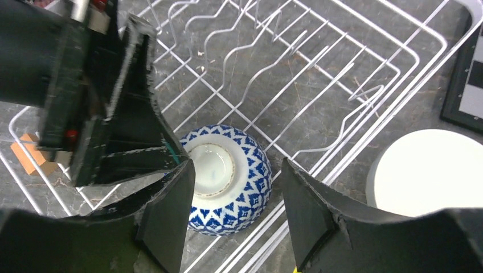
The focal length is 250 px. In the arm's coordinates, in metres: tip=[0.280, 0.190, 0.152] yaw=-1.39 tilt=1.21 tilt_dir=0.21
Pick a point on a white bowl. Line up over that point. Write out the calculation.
White bowl: at (428, 170)
Where the gripper would land: (244, 181)
Error right in the image ≈ 0.168 m
Error up in the image ≈ 0.010 m
Image right, in the arm's axes = (cos(yaw), sin(yaw)) = (cos(-1.39), sin(-1.39)) = (0.180, -0.984)
Image up, in the arm's axes = (-sin(yaw), cos(yaw)) = (0.984, 0.180)
Move = error right × image right + error up × image up = 0.168 × (0.180, -0.984) + 0.010 × (0.984, 0.180) = (0.040, -0.164) m
New position = tip + move = (0.280, 0.190) + (0.040, -0.164) = (0.320, 0.026) m
Length of the move = √(0.040² + (-0.164)²) = 0.169 m
Lined up before the move (within 0.02 m)? 0.169 ≥ 0.02, so no
